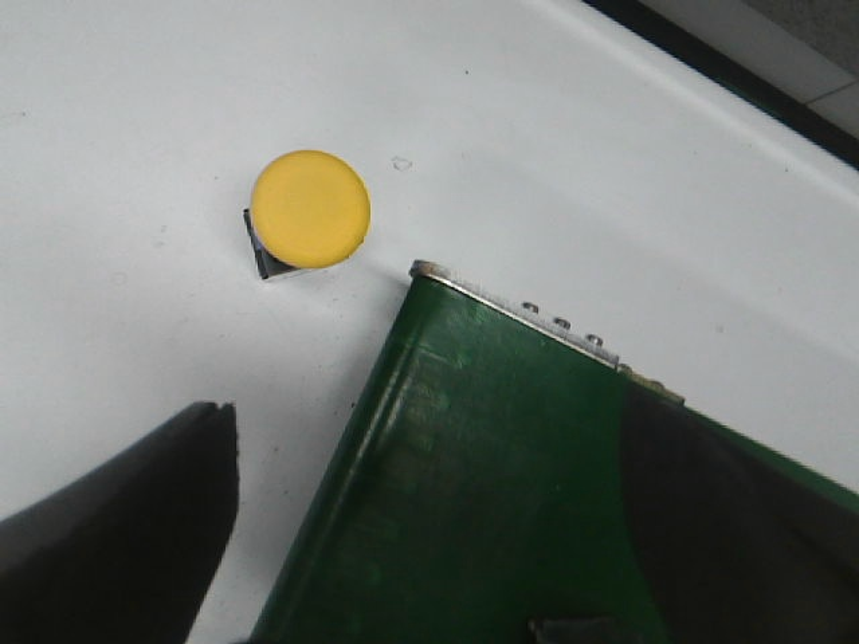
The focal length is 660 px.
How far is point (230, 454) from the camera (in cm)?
10.6
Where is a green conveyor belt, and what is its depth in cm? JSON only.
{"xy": [470, 470], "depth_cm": 22.6}
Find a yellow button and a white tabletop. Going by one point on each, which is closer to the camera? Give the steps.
Yellow button: pixel (310, 207), depth ≈ 21.3 cm
White tabletop: pixel (149, 93), depth ≈ 27.3 cm
Compare the depths: 21.3 < 27.3
Closer: yellow button
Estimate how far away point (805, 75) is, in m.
0.324
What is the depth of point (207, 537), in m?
0.097
